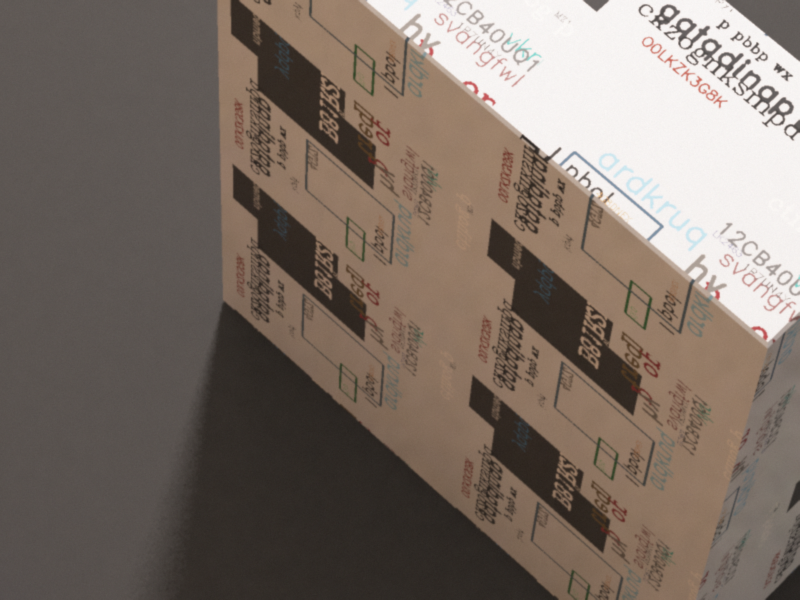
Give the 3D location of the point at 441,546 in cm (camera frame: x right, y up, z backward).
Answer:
(1.1, -6.5, -98.3)

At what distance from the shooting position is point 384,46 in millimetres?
816

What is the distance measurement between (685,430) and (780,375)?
40mm

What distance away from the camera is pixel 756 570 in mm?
940

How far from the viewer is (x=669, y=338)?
2.655 ft

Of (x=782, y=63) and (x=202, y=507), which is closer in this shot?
(x=782, y=63)

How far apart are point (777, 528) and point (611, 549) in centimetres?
4.2

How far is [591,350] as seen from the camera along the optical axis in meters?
0.846

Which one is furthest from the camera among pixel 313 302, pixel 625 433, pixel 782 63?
pixel 313 302

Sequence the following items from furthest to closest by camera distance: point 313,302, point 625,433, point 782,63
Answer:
point 313,302 > point 625,433 > point 782,63

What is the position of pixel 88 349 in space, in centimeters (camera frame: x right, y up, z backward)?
(-8.4, -1.3, -100.5)

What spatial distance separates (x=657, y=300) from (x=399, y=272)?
0.115 meters

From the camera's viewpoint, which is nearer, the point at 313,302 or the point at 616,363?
the point at 616,363

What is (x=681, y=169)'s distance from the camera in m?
0.793

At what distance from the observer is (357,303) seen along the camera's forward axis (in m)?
0.937

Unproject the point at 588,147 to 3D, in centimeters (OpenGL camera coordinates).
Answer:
(4.0, 3.3, -79.4)

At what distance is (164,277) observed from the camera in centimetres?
101.5

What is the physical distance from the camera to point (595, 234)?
2.627ft

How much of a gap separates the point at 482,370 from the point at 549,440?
0.077 ft

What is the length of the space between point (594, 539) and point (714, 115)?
163 mm

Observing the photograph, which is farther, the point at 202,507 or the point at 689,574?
the point at 202,507

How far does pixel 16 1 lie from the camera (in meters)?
1.052

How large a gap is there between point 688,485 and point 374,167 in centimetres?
10.4
